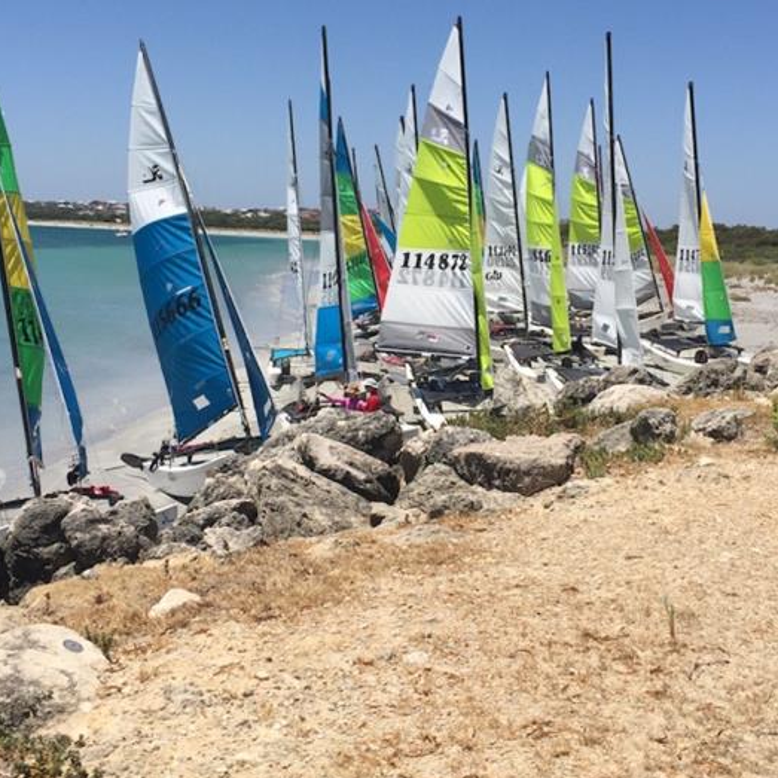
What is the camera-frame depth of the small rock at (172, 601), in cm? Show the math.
Edges: (148, 615), (201, 597)
True size parallel to the image plane: about 36.8 cm
Size in pixels = sqrt((201 - 148)^2 + (615 - 597)^2) = 56 px
Focal length: about 860 px
Distance from the camera = focal length * true size / size in pixels = 860 * 36.8 / 56 = 565.1 cm
